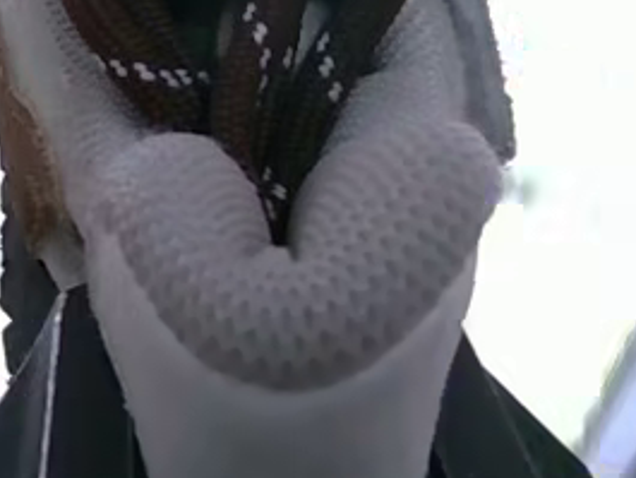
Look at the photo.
Query: Could you tell me how far apart the small white shoe @ (250, 222) and the surface at (327, 164) really are? In m, please. Tell me briefly.
Result: It's about 0.007 m.
Query: What is the depth value of the surface at (320, 114)? In m, please. Tell me briefly.
Result: Roughly 0.069 m.
